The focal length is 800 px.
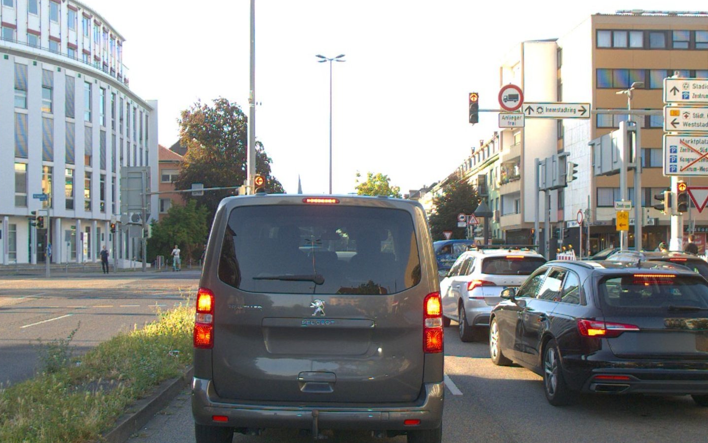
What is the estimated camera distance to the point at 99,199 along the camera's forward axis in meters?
69.0

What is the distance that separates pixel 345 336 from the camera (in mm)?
5446

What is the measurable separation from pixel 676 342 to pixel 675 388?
1.30 ft

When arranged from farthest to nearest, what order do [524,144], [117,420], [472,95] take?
[524,144]
[472,95]
[117,420]

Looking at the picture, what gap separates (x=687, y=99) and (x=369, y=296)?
64.8ft

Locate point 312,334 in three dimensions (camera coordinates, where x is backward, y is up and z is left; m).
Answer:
(-5.52, -0.75, 0.29)

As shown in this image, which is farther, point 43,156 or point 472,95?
point 43,156

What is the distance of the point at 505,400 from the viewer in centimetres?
829

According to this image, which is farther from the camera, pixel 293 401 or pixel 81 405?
pixel 81 405

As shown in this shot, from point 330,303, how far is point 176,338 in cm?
531

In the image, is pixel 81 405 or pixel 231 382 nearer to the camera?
pixel 231 382

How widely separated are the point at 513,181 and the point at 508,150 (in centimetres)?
312

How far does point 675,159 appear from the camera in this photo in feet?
73.6

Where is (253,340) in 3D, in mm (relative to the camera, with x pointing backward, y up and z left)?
(-5475, -780, 697)

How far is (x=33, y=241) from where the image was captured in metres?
61.7

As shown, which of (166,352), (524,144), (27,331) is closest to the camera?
(166,352)

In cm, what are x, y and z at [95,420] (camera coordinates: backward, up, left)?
(-603, -144, 197)

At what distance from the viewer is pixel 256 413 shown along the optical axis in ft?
17.4

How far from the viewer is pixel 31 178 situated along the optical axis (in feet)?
202

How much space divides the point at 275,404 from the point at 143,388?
8.84 ft

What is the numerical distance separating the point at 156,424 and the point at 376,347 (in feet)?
8.18

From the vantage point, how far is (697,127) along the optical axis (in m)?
22.5

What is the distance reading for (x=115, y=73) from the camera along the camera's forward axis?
77796mm
